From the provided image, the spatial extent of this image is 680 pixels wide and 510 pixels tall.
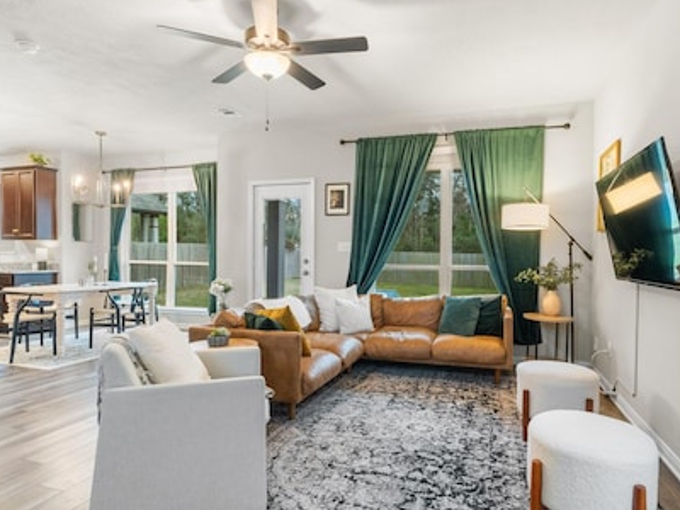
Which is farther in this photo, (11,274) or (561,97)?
(11,274)

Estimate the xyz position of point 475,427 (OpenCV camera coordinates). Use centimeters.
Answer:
(91, 115, 295)

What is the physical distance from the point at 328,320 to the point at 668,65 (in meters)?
3.37

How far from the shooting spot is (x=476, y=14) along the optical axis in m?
2.95

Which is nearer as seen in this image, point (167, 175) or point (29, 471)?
point (29, 471)

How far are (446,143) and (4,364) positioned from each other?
5.15 metres

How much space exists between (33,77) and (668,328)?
5.35 meters

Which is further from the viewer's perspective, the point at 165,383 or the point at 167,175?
the point at 167,175

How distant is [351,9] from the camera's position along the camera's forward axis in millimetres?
2942

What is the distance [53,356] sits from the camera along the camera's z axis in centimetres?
495

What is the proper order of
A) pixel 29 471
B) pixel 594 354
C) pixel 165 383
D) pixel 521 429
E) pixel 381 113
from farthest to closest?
pixel 381 113
pixel 594 354
pixel 521 429
pixel 29 471
pixel 165 383

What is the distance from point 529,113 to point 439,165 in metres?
1.09

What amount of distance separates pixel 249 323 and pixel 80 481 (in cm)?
133

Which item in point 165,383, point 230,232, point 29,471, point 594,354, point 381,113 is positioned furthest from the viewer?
point 230,232

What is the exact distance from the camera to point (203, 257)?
706cm

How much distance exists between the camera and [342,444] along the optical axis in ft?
8.87

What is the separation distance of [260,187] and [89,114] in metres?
2.07

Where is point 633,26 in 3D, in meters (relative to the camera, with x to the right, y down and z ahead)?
(2.03, -1.57, 3.04)

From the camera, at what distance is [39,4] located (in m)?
3.00

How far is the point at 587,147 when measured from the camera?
4.51m

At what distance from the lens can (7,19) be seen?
10.5ft

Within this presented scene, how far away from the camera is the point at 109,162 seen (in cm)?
748

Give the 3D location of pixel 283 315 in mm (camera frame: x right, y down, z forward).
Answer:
(-429, 468, 3492)
